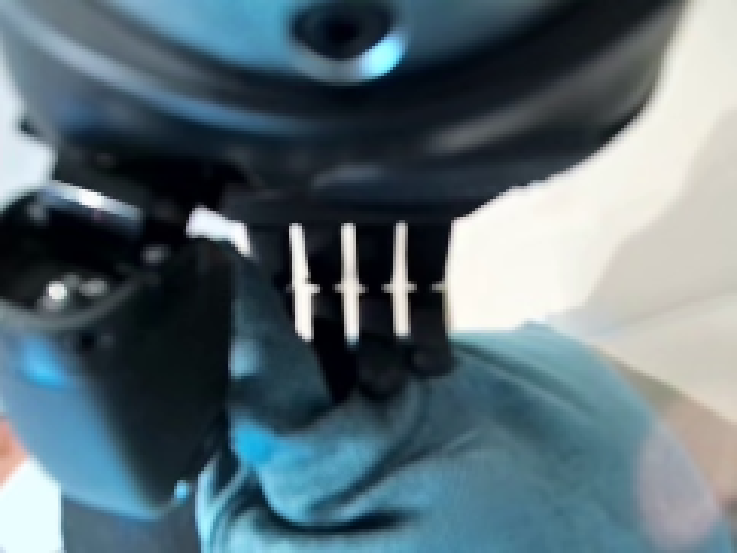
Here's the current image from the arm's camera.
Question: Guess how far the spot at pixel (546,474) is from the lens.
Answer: 0.109 m

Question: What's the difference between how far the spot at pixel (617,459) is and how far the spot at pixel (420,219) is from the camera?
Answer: 0.038 m

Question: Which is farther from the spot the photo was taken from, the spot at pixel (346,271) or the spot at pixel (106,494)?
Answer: the spot at pixel (346,271)

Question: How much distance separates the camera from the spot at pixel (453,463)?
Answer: 0.100 m

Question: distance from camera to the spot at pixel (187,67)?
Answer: 0.044 m

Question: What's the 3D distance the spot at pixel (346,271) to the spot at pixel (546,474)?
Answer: 0.092 m

